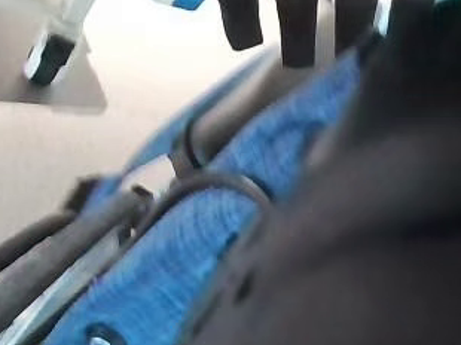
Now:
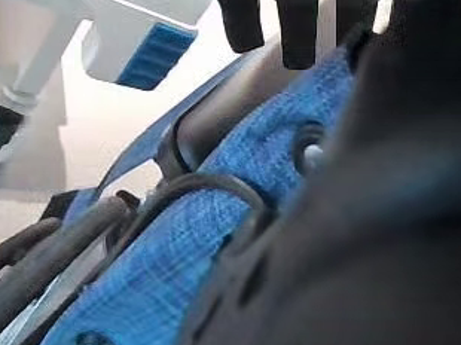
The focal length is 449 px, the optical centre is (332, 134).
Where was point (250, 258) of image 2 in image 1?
on the gripper
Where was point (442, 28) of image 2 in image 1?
on the gripper
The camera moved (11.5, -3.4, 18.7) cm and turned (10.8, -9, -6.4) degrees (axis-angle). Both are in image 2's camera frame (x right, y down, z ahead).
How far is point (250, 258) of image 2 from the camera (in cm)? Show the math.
Match in image 1: it moves with the camera, so can't triangulate
Estimated depth ≈ 7.0 cm
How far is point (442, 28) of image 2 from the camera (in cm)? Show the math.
Match in image 1: it moves with the camera, so can't triangulate
Estimated depth ≈ 6.6 cm
